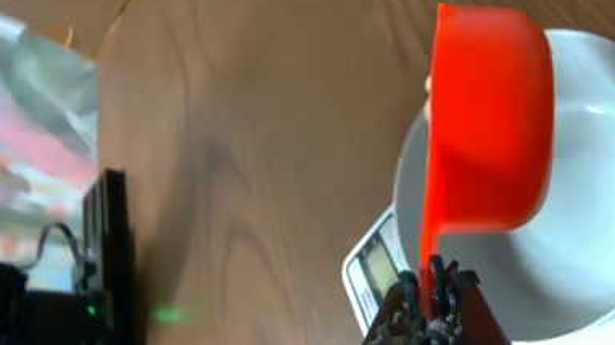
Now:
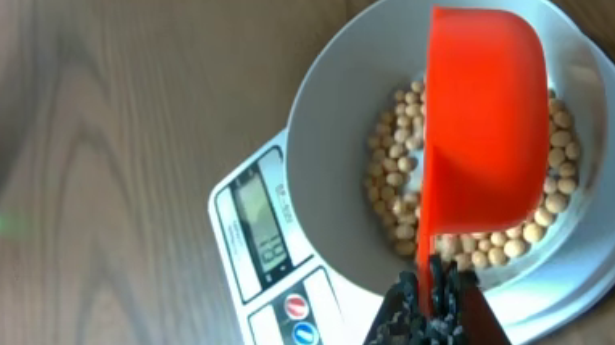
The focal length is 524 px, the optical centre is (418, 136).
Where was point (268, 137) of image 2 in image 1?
[384, 208]
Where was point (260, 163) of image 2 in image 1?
[381, 232]
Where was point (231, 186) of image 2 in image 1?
[359, 256]
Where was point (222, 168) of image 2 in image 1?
[350, 243]
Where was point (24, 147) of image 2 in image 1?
[192, 244]
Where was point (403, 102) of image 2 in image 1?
hidden
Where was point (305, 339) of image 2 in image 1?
out of view
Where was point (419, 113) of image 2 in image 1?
hidden
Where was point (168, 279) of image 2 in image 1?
out of view
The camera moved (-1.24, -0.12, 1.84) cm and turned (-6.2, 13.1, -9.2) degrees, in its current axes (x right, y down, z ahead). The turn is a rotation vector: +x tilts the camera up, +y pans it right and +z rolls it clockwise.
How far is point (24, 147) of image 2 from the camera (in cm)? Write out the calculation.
In image 1: (192, 244)
Lens distortion: small
Without the rotation = (192, 244) rotated by (6.2, -13.1, 9.2) degrees = (24, 145)
Parallax in y = 145 - 147 = -2 px, too small to triangulate
Depth ≈ 41.3 cm
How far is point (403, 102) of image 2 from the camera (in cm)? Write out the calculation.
In image 1: hidden, so can't triangulate
Depth ≈ 22.9 cm
